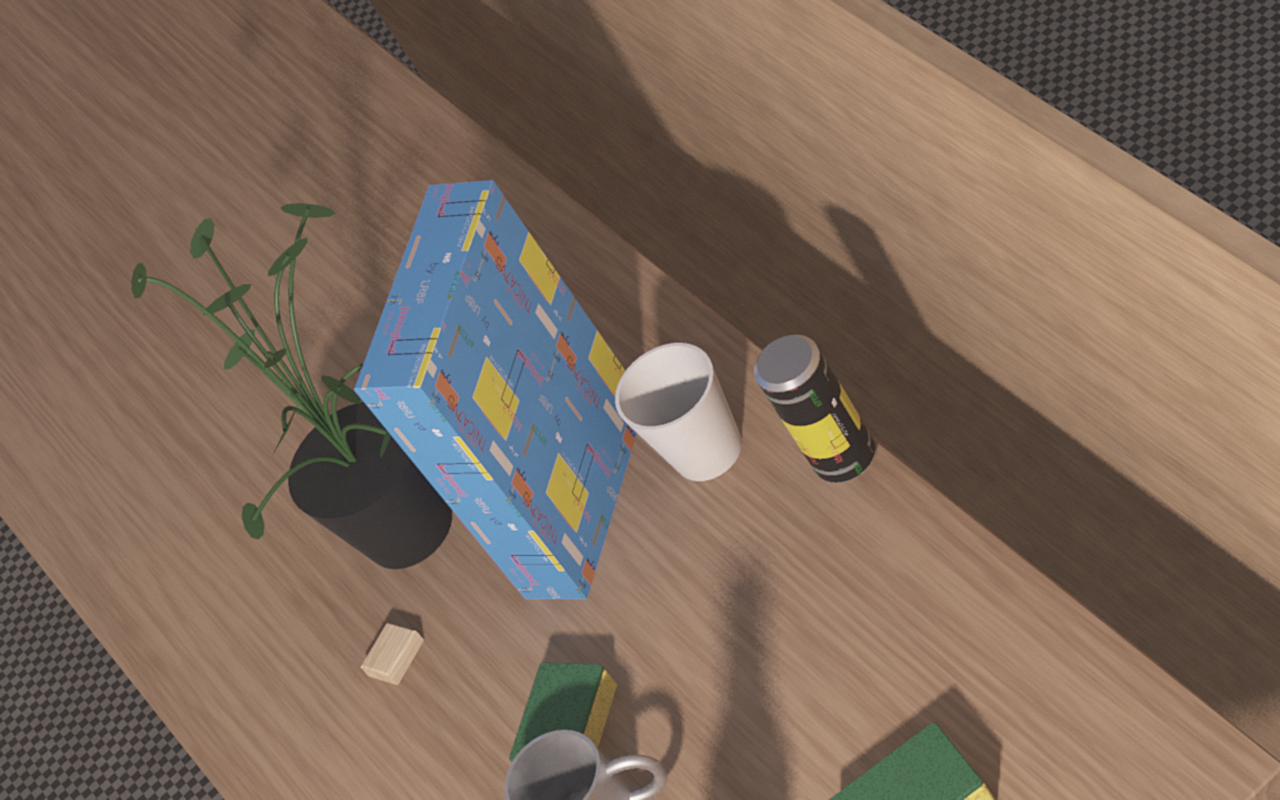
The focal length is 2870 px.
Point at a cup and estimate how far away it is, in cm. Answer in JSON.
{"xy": [680, 410], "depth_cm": 233.9}
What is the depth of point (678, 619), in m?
2.247
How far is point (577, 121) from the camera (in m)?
3.057
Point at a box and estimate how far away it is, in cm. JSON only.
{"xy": [501, 391], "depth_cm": 218.8}
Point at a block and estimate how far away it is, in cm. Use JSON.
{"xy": [392, 653], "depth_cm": 232.4}
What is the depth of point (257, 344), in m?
2.256
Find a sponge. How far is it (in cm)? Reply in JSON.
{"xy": [566, 702], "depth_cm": 220.3}
